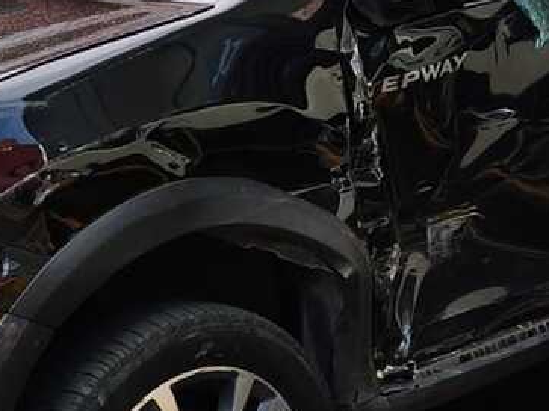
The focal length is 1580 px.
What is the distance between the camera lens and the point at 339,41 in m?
3.07

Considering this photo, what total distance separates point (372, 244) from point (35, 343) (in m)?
0.79

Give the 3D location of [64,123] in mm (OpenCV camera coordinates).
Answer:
(-337, -137, 2679)

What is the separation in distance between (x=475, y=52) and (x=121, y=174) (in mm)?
897

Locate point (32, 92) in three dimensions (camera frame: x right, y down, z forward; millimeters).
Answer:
(-386, -185, 2663)

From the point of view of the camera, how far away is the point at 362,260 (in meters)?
3.07

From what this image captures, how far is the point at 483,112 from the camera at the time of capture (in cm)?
329

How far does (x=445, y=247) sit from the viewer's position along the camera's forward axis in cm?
327

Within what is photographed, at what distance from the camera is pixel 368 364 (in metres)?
3.17

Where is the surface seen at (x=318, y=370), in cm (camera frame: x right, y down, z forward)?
(9, 32, 306)

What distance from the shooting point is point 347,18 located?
3.10 m

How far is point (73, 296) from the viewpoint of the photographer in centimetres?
264

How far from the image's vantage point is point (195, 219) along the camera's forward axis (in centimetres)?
279

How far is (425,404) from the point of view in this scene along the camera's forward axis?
3292 millimetres
